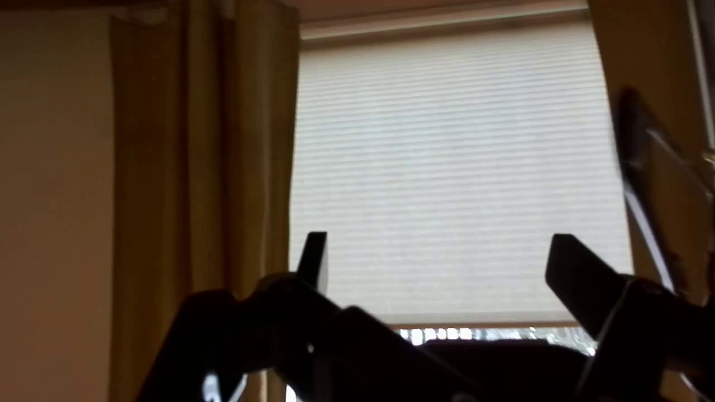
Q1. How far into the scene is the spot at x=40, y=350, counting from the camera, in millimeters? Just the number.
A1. 1275

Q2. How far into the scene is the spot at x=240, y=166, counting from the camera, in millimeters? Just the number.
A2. 1089

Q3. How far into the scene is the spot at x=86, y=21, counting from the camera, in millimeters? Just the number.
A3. 1347

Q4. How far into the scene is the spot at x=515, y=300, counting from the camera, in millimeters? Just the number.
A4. 1143

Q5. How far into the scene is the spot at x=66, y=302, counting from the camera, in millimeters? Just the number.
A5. 1278

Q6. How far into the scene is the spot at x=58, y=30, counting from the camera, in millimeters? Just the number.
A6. 1353

